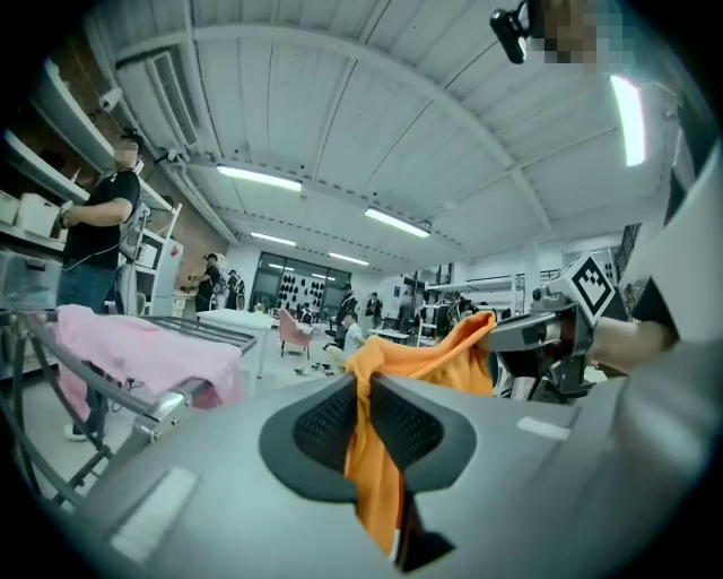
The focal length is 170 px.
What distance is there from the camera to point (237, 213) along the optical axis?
140.00 inches

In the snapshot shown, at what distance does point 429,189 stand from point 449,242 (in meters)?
1.627

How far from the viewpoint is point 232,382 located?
0.937 ft

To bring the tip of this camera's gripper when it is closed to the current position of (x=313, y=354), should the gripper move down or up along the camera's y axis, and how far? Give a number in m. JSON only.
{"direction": "down", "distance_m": 1.304}

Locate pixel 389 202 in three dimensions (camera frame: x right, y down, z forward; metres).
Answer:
(0.479, -1.461, 2.667)

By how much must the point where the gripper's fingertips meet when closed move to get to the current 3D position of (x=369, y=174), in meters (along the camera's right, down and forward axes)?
(0.121, -1.650, 1.994)

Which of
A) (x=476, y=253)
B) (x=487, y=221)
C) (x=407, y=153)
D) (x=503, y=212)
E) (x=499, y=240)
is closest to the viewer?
(x=407, y=153)

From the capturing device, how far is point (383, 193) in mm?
2468

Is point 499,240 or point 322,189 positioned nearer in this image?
point 322,189

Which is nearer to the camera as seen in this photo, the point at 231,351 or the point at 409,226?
the point at 231,351

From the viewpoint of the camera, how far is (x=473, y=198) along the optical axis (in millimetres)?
2048

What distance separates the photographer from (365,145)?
1630 mm

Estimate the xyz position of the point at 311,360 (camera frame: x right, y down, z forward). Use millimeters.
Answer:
(-924, 1319, 2998)

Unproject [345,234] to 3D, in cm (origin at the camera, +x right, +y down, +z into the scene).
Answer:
(-39.4, -140.1, 420.2)

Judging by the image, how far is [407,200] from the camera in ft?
8.222

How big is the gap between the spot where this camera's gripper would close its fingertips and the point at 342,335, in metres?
3.269

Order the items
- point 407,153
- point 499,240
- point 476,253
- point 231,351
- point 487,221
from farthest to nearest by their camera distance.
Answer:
point 476,253 > point 499,240 > point 487,221 > point 407,153 > point 231,351

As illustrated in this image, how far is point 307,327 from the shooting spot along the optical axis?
121.27 inches

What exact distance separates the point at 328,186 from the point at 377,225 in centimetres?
139.4

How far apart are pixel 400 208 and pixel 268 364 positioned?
334.3 cm

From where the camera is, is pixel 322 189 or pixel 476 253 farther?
pixel 476 253

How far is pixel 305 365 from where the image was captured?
264.1cm

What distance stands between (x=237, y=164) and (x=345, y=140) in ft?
5.731

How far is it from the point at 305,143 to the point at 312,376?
3117 millimetres

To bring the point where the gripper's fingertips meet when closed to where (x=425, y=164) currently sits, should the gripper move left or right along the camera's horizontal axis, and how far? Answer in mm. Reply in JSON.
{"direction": "right", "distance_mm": 780}

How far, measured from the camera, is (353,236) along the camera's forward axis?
14.017 feet

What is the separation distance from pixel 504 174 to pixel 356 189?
6.768ft
